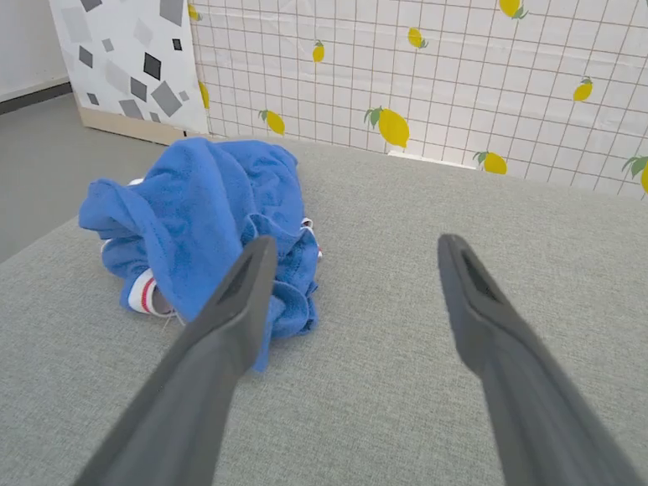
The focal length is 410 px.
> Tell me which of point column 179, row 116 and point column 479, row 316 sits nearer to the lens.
Point column 479, row 316.
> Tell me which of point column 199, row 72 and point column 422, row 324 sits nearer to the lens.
Point column 422, row 324.
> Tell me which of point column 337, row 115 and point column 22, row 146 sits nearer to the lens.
Point column 337, row 115.
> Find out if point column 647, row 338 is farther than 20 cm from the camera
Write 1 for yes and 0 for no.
1
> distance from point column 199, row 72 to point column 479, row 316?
121.7 cm.
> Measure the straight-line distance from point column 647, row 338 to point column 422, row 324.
14.7 cm.
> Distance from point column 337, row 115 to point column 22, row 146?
112.2 cm.
